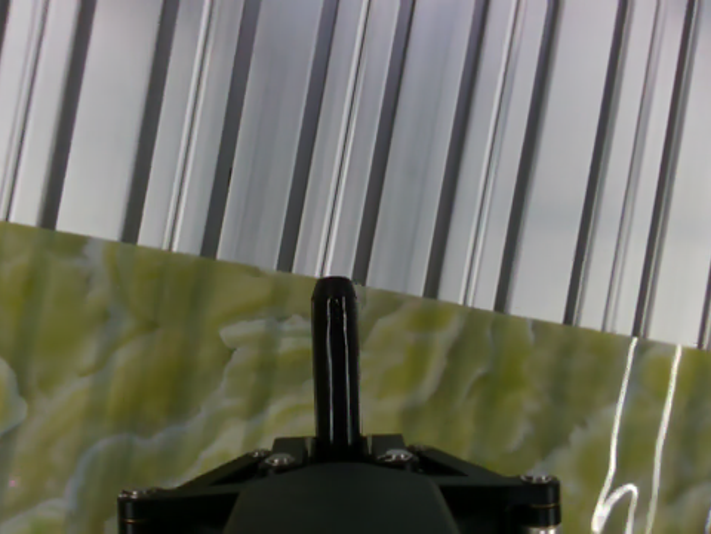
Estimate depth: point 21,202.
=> Close to 33.3 centimeters.
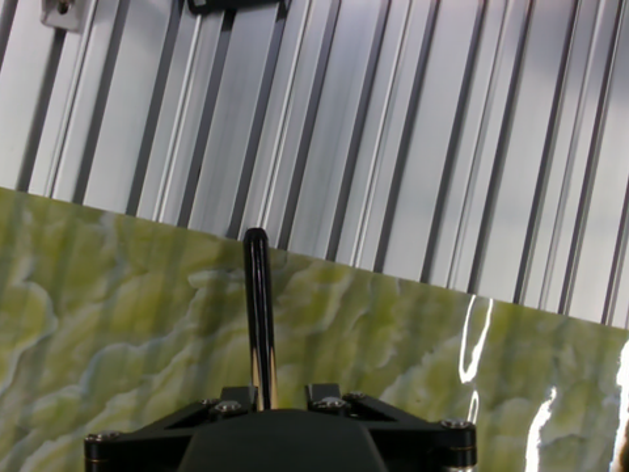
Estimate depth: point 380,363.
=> Close to 47.6 centimeters.
